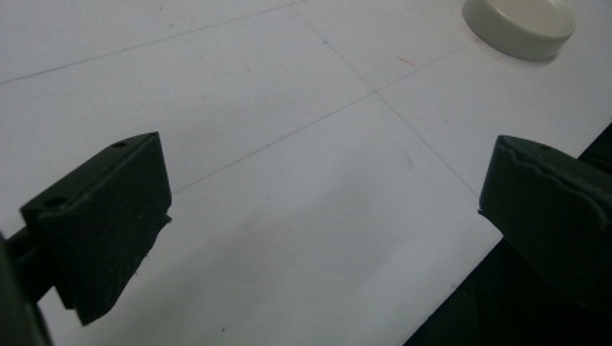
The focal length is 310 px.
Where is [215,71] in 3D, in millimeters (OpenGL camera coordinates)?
(-51, 57, -176)

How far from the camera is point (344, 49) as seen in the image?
20.7cm

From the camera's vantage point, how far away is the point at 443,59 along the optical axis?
22.4 centimetres

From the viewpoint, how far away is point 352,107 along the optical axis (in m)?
0.18

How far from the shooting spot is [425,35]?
23.4 centimetres

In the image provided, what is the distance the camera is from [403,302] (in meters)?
0.13

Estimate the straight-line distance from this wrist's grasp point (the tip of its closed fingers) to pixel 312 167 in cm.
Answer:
5.0

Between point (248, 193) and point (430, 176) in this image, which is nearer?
point (248, 193)

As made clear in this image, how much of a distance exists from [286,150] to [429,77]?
0.392 feet

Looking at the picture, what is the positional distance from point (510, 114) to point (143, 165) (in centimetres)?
22.4

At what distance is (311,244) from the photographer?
138 millimetres

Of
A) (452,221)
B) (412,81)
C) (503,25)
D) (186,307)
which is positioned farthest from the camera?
(503,25)

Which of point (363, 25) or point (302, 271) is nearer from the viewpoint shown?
point (302, 271)

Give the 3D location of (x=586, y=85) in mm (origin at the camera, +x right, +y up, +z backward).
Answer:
(221, 69, -245)

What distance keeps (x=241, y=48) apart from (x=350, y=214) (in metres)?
0.12

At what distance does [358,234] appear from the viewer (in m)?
0.14

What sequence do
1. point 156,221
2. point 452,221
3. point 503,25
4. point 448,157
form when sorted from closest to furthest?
point 156,221, point 452,221, point 448,157, point 503,25

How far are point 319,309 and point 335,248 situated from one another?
0.03 meters

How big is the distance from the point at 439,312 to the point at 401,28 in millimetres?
196

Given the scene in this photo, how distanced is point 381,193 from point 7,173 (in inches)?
6.43

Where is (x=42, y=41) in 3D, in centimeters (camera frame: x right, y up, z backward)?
(-13.9, 7.0, -16.3)

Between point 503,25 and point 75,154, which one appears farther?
point 503,25

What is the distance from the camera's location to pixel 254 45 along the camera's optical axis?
192 mm

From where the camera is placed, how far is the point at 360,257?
13.9 centimetres

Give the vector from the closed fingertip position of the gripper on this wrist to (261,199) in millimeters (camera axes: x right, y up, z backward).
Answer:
(-25, -17, -36)

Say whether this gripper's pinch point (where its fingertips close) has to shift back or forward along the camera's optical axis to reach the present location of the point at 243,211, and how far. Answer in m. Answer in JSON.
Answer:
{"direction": "forward", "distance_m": 0.031}

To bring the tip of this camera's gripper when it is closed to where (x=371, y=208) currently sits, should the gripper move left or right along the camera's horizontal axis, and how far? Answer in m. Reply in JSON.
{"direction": "right", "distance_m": 0.027}
